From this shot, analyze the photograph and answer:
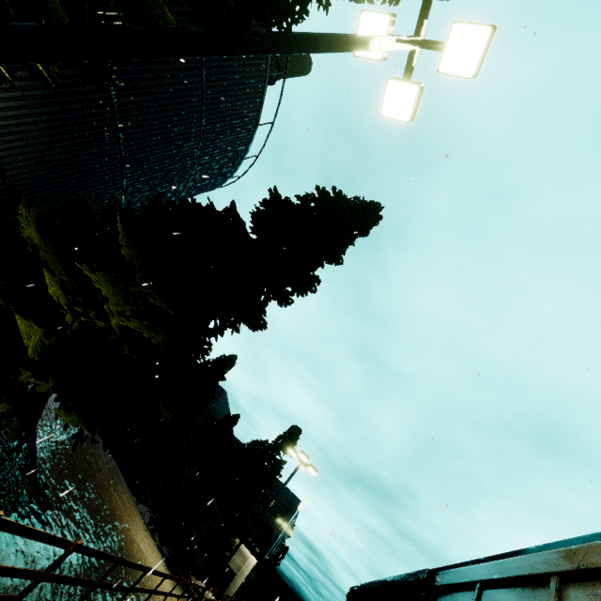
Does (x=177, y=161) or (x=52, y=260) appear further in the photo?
(x=177, y=161)

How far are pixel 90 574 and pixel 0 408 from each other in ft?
19.3

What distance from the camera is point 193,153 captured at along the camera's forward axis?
12.1m

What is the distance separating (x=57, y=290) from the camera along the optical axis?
21.9 feet

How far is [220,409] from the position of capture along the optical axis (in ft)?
149

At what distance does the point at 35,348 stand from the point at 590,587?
857 cm

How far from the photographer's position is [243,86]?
1140cm

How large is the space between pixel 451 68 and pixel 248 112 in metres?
9.44

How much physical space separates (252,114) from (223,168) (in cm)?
298

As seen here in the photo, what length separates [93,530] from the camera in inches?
405

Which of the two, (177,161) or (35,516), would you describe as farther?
(177,161)

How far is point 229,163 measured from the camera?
576 inches

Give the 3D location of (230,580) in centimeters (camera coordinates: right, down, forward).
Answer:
(-824, 3303, 3541)

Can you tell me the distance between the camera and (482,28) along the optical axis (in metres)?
4.79

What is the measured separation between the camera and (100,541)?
10266mm

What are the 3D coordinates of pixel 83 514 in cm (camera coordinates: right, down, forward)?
(-742, 729, 1025)

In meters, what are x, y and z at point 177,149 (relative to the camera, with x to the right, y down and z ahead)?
(-4.63, -5.65, 11.27)

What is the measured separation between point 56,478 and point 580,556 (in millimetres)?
13246

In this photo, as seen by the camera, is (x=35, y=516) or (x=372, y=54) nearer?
(x=372, y=54)

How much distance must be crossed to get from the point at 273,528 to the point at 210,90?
5481cm

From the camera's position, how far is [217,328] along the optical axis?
10219 mm

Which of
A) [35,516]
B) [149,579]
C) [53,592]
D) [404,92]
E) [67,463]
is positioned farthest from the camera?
[149,579]

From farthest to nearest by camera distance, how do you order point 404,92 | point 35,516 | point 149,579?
point 149,579, point 35,516, point 404,92
